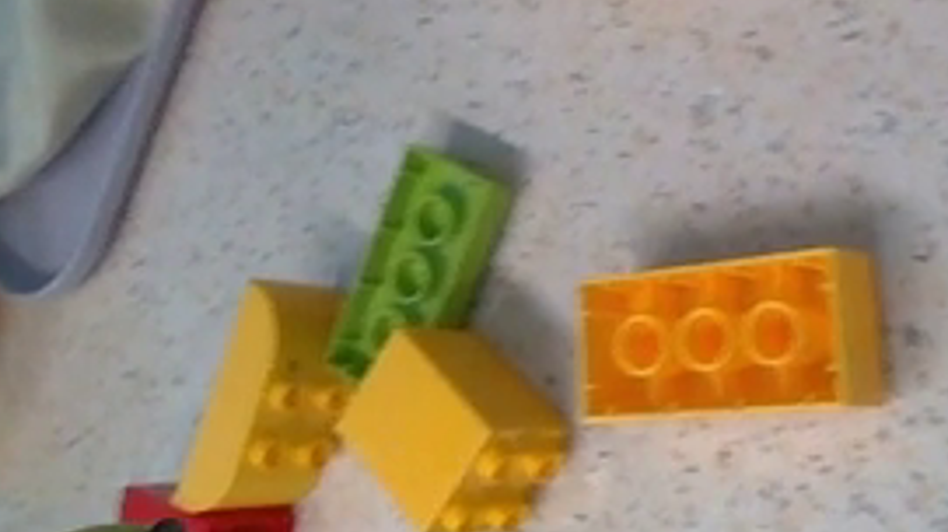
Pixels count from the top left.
<question>Quick check: the yellow lego at <460, 439> wider than 100 mm? Yes or no?</question>
<answer>no</answer>
<question>depth from camera for the yellow brick at <267, 446>
I need it in millimeters. Reply in plain English.</question>
<answer>Relative to the camera, the yellow brick at <267, 446> sits at a depth of 354 mm.</answer>
